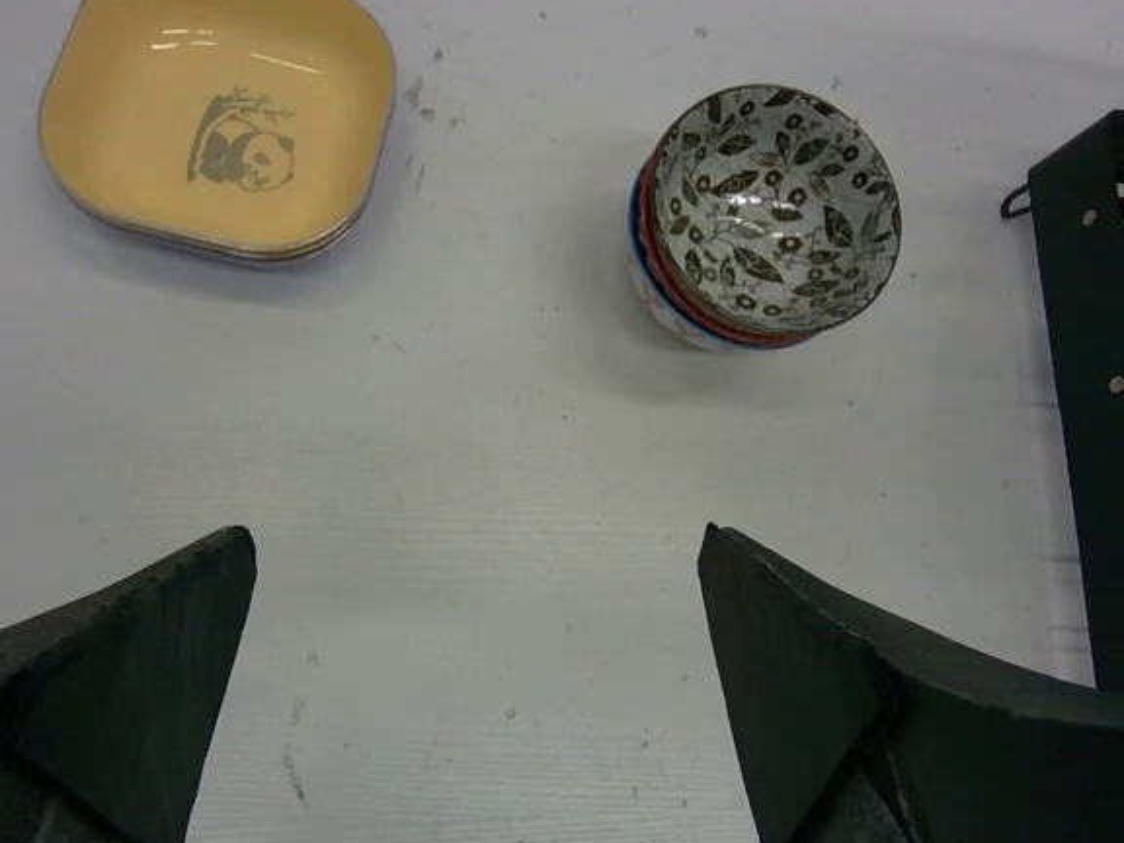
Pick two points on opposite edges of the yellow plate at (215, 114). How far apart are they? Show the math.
Actual size ≈ 14.2 cm
Edge pixels: (57, 65), (381, 146)
Size in pixels = √((381 - 57)² + (146 - 65)²) = 334 px
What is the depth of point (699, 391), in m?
0.400
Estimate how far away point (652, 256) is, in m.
0.336
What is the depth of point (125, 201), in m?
0.343
